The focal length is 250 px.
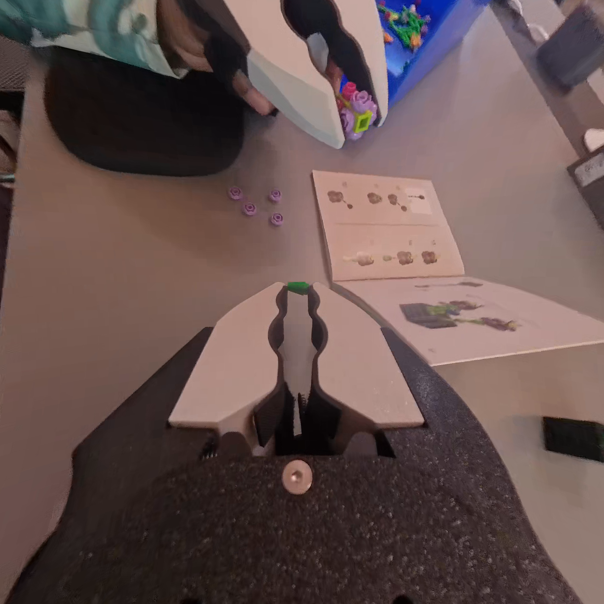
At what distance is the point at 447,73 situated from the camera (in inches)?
12.18

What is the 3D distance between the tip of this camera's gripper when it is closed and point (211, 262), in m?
0.067

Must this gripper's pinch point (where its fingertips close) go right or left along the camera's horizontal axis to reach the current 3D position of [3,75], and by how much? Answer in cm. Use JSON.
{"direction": "left", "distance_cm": 25.9}

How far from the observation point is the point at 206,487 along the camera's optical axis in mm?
48

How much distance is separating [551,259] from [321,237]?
236 millimetres

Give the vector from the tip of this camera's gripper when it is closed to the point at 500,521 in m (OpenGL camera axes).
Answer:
(0.039, -0.049, 0.097)

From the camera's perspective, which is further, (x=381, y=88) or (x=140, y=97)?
(x=140, y=97)

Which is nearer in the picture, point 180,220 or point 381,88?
point 381,88

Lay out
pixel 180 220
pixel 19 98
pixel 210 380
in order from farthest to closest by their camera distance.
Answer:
pixel 19 98 → pixel 180 220 → pixel 210 380

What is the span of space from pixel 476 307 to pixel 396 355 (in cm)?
9.1

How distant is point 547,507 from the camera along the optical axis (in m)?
0.170

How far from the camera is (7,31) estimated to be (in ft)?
0.578

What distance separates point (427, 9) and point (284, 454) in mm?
552

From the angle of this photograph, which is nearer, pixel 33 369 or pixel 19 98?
pixel 33 369

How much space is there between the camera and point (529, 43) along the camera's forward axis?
0.389 m

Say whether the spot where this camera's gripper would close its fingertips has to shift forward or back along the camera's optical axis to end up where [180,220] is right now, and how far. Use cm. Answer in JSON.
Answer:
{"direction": "forward", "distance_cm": 2.9}

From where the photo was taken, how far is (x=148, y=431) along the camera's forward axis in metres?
0.061

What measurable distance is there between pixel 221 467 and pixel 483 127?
0.405 meters

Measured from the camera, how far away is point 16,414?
12.4 cm

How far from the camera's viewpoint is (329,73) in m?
0.152

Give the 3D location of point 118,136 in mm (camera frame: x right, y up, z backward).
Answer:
(-121, 108, -166)

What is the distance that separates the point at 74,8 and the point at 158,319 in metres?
0.201

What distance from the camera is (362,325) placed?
9.7 cm

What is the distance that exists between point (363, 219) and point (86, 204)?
0.194 metres

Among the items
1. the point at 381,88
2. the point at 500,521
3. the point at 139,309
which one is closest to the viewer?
the point at 500,521

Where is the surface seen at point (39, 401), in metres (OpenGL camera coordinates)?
(-0.132, -0.050, -0.127)

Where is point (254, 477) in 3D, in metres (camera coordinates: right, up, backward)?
(-0.009, -0.034, -0.050)
